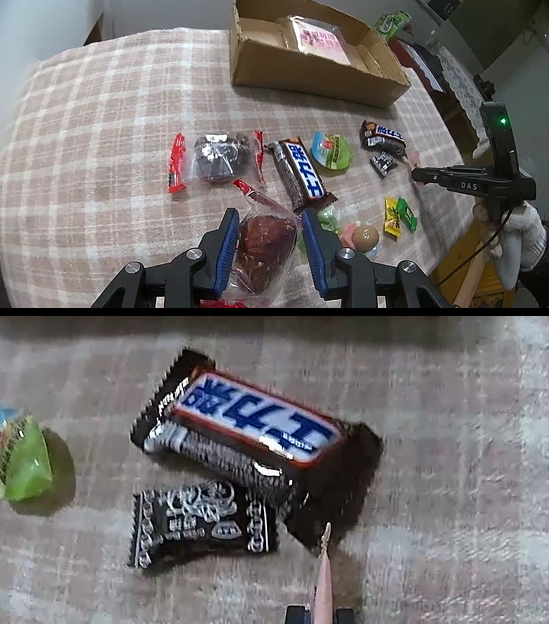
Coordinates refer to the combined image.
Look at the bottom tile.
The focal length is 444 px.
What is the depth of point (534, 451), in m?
0.130
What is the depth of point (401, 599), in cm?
12.8
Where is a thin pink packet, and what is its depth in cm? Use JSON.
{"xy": [323, 600], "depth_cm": 12.4}
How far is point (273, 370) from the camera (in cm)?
15.4
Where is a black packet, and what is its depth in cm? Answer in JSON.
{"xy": [203, 522], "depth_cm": 13.7}
